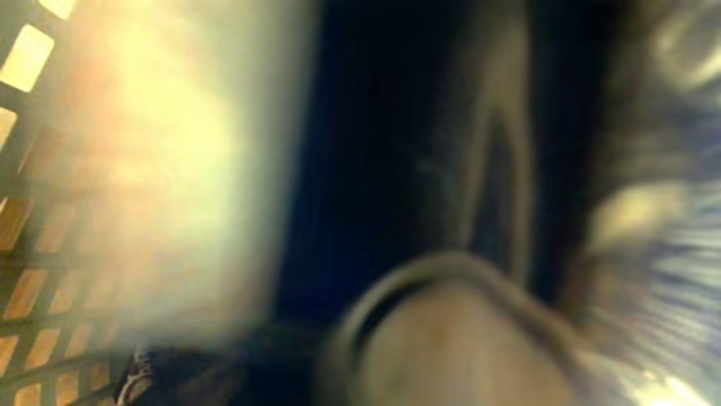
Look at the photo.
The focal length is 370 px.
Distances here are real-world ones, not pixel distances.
Any idea how far point (23, 386) is from point (54, 385)?
=> 0.7 inches.
How long would a straight line from point (50, 338) to point (39, 341) be?
=> 0.2 inches.
Guess how far point (54, 385) is from the lens.
=> 8.5 inches.
Measure how far point (5, 227) and point (35, 363) are from each other.
=> 3.3 inches.
Depth to point (23, 386), please.
=> 7.9 inches.
What depth does the camera see point (35, 363) at?
=> 8.1 inches.
